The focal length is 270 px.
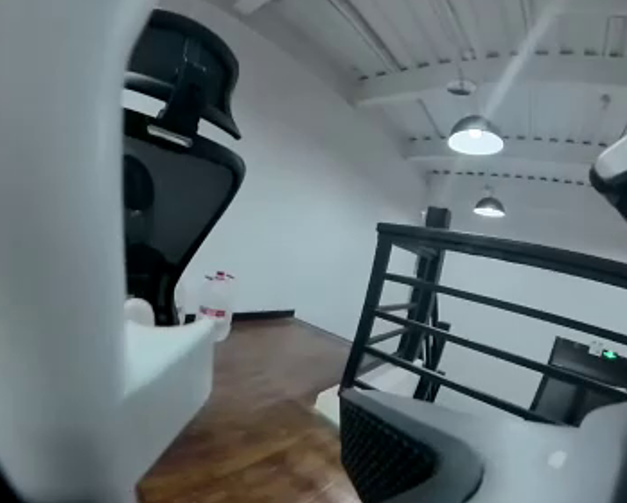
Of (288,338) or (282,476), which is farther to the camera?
(288,338)

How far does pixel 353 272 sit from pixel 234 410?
3.035 m

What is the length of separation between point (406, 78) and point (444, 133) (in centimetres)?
176.1

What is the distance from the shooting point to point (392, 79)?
9.928ft

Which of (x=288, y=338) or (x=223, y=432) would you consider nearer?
(x=223, y=432)

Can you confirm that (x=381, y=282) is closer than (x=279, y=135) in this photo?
Yes

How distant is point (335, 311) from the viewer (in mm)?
3818

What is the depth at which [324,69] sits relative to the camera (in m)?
2.805

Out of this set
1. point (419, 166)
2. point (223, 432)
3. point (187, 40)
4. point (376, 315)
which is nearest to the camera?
point (187, 40)

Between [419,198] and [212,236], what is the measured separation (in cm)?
478.7

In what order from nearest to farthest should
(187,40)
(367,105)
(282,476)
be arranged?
(187,40) → (282,476) → (367,105)

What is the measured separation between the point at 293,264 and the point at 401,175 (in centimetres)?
292.0

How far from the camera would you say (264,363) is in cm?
168.2

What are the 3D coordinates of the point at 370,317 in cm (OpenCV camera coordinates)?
(27.7, 30.1, 131.2)

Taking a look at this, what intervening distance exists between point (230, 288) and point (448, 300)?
4961 mm

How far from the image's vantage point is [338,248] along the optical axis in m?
3.546

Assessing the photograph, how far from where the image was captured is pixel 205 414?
39.16 inches

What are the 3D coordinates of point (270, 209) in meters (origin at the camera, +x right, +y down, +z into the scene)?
(-0.383, -0.393, 2.500)

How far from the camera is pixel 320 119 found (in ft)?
9.442

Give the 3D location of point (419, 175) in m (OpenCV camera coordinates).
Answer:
(2.124, -1.478, 5.538)

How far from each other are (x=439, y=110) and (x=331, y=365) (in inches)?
143.35

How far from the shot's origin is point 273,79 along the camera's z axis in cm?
228.4

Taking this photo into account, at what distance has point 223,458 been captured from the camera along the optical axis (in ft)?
2.563
